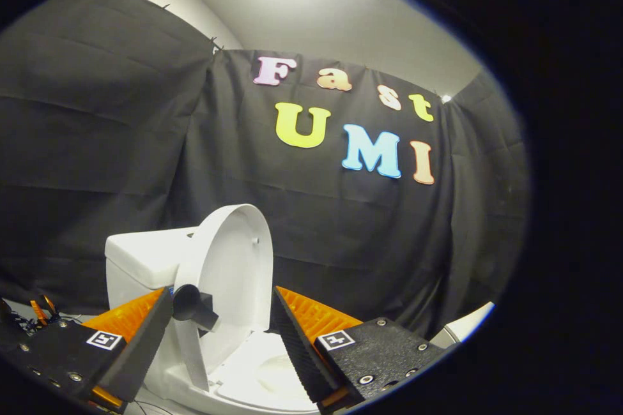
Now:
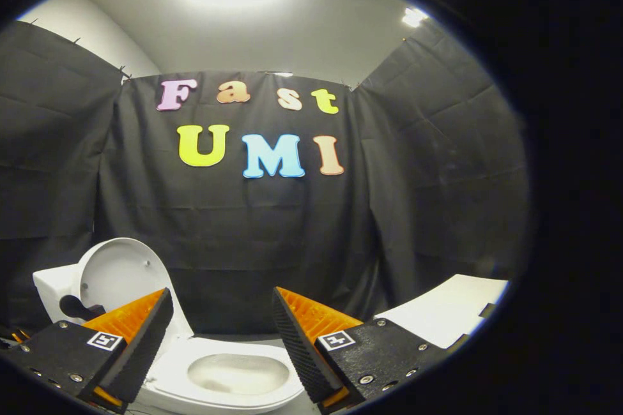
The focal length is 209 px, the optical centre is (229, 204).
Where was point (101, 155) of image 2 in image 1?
[190, 117]
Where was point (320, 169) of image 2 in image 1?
[414, 175]
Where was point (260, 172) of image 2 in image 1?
[358, 165]
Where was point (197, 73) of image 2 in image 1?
[295, 55]
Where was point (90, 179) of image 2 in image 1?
[176, 139]
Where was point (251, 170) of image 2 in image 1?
[350, 160]
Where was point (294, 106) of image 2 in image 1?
[394, 105]
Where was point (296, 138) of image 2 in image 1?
[396, 137]
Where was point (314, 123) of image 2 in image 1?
[411, 127]
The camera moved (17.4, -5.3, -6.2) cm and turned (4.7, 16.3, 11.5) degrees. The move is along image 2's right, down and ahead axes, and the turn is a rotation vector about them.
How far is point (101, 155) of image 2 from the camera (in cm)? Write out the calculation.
Match in image 1: (190, 117)
Lens distortion: too large to triangulate
Depth by eye ≈ 123.6 cm
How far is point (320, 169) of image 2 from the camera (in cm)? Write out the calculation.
Match in image 1: (414, 175)
Lens distortion: too large to triangulate
Depth by eye ≈ 121.1 cm
